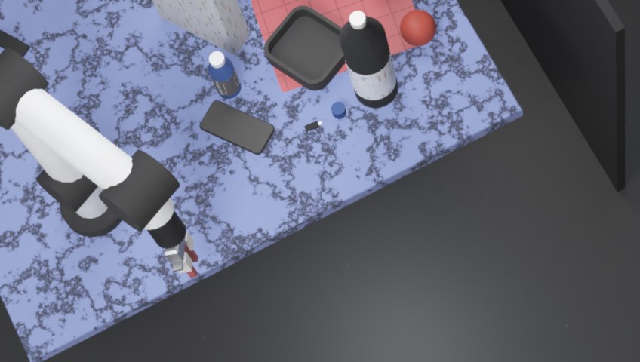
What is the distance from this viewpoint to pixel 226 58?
156.81 inches

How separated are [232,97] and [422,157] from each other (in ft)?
1.342

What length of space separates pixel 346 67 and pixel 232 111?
246 mm

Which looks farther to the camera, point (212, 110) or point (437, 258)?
point (437, 258)

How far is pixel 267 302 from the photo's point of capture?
15.128ft

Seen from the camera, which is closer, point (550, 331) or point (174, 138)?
point (174, 138)

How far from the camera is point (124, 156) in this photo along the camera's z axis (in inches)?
140.72

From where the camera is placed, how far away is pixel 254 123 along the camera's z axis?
158.91 inches

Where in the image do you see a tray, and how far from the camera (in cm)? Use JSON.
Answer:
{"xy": [306, 48], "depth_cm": 408.7}

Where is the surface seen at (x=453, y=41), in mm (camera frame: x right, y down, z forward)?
(267, -280, 4052)

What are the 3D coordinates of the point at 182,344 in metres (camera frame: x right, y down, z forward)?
(-0.312, 0.370, 4.602)

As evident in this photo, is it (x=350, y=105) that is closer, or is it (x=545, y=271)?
(x=350, y=105)

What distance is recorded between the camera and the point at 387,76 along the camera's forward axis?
3921 millimetres

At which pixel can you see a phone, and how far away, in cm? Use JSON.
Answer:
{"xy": [237, 127], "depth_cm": 403.8}

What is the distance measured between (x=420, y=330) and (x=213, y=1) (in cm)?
103.0

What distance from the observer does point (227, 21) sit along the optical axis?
398.7cm

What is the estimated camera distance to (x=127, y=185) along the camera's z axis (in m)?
3.551

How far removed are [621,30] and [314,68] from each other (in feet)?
2.057

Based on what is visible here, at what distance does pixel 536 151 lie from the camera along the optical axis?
4.657 meters
